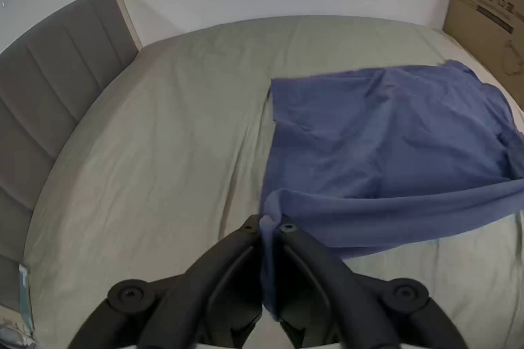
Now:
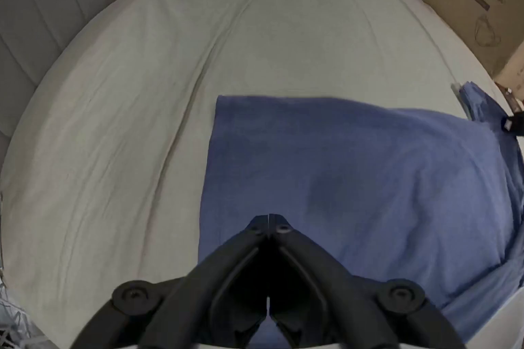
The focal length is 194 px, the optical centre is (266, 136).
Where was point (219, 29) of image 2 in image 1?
[241, 129]
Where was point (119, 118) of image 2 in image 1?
[145, 246]
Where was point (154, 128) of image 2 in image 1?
[184, 268]
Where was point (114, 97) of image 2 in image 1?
[135, 216]
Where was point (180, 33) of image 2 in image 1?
[197, 133]
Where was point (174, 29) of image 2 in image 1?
[190, 126]
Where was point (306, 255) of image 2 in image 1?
on the gripper
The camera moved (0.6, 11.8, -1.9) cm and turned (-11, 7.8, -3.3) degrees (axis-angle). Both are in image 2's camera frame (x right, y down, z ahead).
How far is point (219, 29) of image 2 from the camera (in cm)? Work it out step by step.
Match in image 1: (241, 129)
Lens distortion: too large to triangulate
Estimated depth ≈ 30.1 cm
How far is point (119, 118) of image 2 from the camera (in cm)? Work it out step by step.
Match in image 1: (145, 246)
Lens distortion: too large to triangulate
Estimated depth ≈ 20.9 cm
